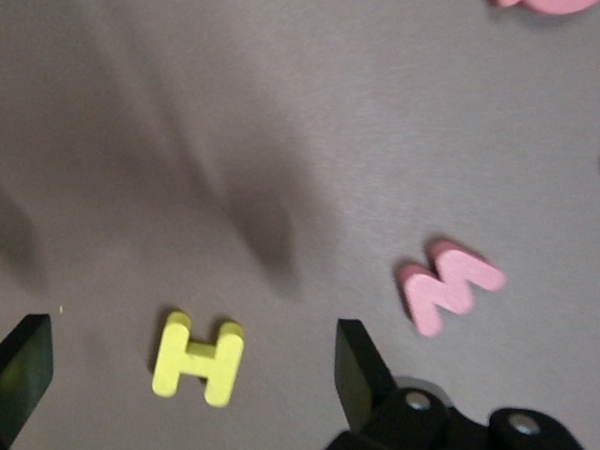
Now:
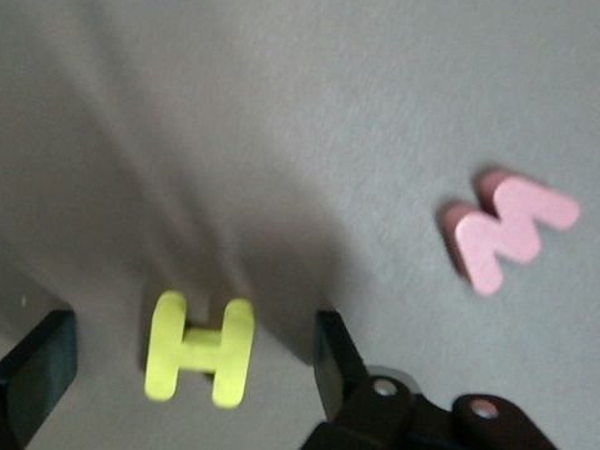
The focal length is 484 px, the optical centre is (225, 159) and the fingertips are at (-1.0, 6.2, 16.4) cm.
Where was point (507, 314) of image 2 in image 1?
[444, 353]
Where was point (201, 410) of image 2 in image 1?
[195, 407]
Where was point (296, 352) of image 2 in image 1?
[275, 369]
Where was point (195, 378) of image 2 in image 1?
[192, 381]
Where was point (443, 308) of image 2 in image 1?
[393, 343]
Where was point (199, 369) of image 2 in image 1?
[196, 374]
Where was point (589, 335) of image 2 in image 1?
[511, 373]
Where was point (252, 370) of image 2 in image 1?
[238, 380]
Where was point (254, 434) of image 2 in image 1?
[236, 429]
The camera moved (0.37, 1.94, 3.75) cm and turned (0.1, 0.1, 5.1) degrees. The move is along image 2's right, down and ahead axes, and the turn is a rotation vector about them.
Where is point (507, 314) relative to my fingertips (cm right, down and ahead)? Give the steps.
Match in image 1: (444, 353)
Lens distortion: small
Without the rotation = (444, 353) rotated by (-0.1, -0.1, -5.1) degrees = (460, 334)
Parallax in x = 460 − 507 = -47 px
Pixels from centre = 460 − 225 = 235 px
Depth = (focal length × move right − pixels from centre × move ahead) / parallax = (484 × 0.37 − 235 × 3.75) / (-47) = (179.08 − 881.25) / (-47) = -702.17 / (-47) = 14.9 cm
Right of the camera = (x − centre x) × depth / focal length = (507 − 225) × 14.9 / 484 = 8.7 cm
Down from the camera = (y − centre y) × depth / focal length = (314 − 159) × 14.9 / 484 = 4.8 cm
Offset = (right, down, depth) − fingertips = (8.7, 4.8, 14.9) − (-1.0, 6.2, 16.4) = (9.7, -1.4, -1.5) cm
Would the fingertips close on that exact spot? no
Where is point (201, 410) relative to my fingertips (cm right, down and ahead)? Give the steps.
Match in image 1: (195, 407)
Lens distortion: small
Without the rotation = (195, 407) rotated by (-0.1, -0.1, -5.1) degrees = (216, 410)
Parallax in x = 216 − 201 = 15 px
Pixels from centre = 216 − 225 = -9 px
Depth = (focal length × move right − pixels from centre × move ahead) / parallax = (484 × 0.37 − (-9) × 3.75) / 15 = (179.08 − (-33.75)) / 15 = 212.83 / 15 = 14.2 cm
Right of the camera = (x − centre x) × depth / focal length = (201 − 225) × 14.2 / 484 = -0.7 cm
Down from the camera = (y − centre y) × depth / focal length = (410 − 159) × 14.2 / 484 = 7.4 cm
Offset = (right, down, depth) − fingertips = (-0.7, 7.4, 14.2) − (-1.0, 6.2, 16.4) = (0.3, 1.2, -2.2) cm
Would the fingertips close on that exact spot? yes
